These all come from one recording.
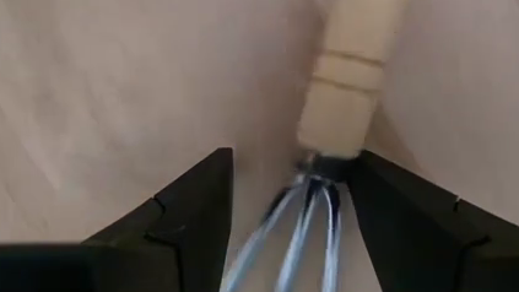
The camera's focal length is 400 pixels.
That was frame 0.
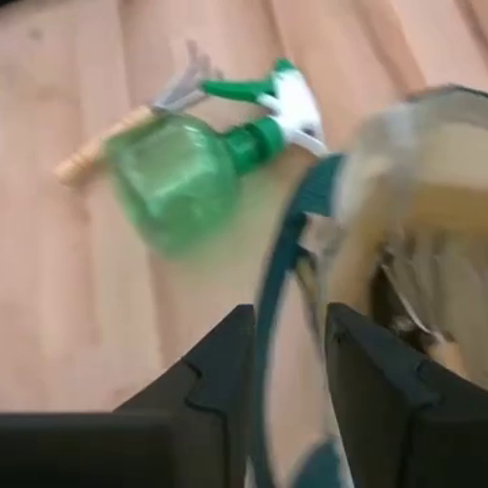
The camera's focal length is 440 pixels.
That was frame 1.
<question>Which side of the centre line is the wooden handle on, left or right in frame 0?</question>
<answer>right</answer>
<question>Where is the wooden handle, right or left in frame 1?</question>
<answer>left</answer>
